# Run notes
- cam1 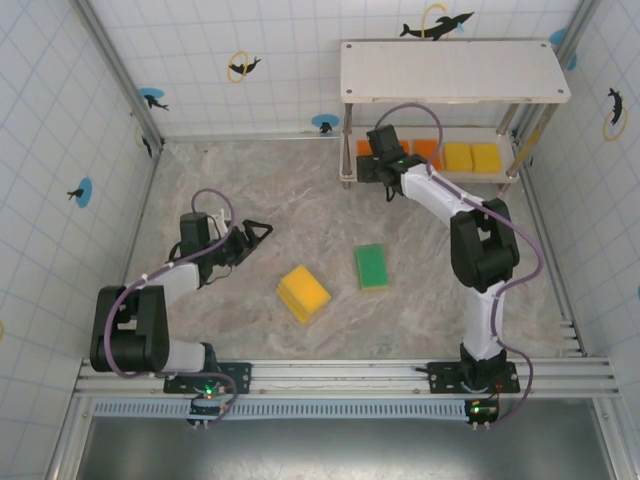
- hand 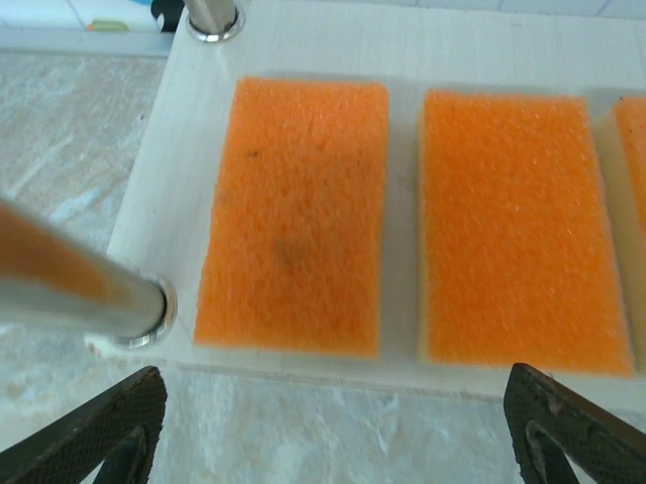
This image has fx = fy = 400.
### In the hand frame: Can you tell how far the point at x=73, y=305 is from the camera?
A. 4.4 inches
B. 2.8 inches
A

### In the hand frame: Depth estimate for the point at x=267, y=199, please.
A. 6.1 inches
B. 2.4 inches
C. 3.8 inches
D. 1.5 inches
A

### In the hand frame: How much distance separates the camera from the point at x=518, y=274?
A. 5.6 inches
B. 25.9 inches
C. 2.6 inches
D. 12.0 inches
A

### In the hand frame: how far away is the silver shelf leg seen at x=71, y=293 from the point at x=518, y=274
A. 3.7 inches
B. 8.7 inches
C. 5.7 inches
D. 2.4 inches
C

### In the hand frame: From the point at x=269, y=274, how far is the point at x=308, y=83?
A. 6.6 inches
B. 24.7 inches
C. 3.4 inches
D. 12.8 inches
C

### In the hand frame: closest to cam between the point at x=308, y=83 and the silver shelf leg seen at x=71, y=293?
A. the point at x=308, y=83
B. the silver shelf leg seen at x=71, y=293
B

